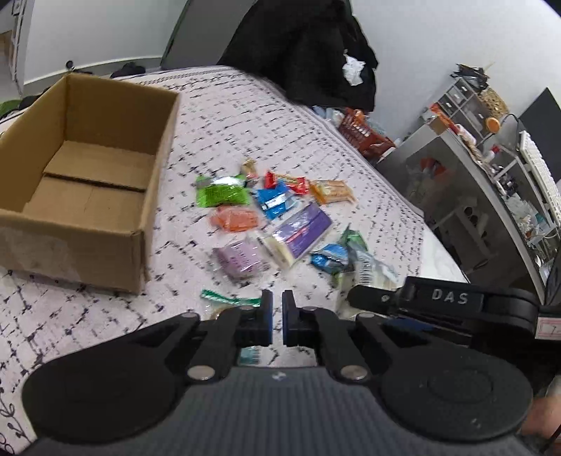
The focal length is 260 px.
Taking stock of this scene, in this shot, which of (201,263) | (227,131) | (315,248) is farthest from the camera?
(227,131)

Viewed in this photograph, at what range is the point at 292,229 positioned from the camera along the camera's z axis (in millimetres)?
306

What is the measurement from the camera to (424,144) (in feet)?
1.86

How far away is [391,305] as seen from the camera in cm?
13.7

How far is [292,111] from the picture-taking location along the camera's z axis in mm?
566

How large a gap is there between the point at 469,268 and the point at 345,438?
1154 millimetres

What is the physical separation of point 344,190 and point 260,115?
22.5cm

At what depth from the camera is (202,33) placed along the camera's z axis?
107.4 cm

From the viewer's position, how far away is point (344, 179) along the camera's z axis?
1.650 ft

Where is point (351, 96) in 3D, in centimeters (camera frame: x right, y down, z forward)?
(22.9, -42.3, 70.4)

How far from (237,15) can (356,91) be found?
0.83 m

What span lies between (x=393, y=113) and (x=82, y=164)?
3.394 feet

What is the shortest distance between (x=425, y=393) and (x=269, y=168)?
38.6 cm

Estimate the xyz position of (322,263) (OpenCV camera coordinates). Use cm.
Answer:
(5.5, 3.6, 31.3)

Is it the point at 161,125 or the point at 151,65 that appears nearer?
the point at 161,125

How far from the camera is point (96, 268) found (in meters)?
0.15

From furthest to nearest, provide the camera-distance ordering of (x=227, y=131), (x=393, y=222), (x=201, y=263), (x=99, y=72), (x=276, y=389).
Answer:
(x=99, y=72)
(x=393, y=222)
(x=227, y=131)
(x=201, y=263)
(x=276, y=389)

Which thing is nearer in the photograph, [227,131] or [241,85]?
[227,131]

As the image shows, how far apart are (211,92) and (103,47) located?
1.09m

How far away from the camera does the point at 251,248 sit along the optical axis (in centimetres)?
25.9

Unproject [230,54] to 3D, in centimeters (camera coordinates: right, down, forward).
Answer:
(-12.4, -46.7, 55.3)

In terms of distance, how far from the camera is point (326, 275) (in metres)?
0.32
